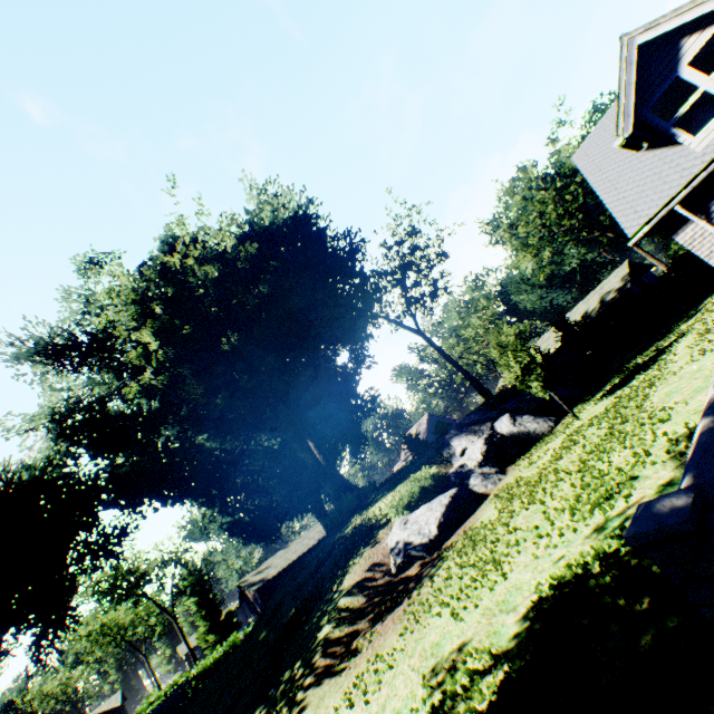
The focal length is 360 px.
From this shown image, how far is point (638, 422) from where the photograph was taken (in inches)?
332

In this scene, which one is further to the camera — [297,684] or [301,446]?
[301,446]

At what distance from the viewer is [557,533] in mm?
6172

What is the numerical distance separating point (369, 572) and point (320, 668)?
13.2 ft

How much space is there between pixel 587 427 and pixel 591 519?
7.21 m

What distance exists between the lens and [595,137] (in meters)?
13.5

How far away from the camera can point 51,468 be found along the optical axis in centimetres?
2920

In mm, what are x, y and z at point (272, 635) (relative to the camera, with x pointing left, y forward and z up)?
(3841, 16281, -12694)

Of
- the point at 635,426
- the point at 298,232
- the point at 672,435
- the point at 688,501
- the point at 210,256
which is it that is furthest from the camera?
the point at 298,232

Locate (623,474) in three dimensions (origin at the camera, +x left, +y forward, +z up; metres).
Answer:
(-4.89, 6.55, -2.16)

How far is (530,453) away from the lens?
1524 centimetres

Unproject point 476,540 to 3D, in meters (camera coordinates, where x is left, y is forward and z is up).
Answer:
(-3.13, 9.32, -4.79)

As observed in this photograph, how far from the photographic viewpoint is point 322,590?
14578 mm

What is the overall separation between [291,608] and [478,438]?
12.0m

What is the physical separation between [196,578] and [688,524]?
214 feet

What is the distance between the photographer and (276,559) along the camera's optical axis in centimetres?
4872

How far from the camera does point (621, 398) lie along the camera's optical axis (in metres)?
11.9

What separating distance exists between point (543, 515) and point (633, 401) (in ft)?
19.5

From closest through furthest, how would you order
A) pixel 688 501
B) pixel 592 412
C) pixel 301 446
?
pixel 688 501, pixel 592 412, pixel 301 446

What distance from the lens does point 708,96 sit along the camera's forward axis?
13609 mm

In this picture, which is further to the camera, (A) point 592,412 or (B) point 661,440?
(A) point 592,412

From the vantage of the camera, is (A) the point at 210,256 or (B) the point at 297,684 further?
(A) the point at 210,256

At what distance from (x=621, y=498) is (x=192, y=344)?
25382mm
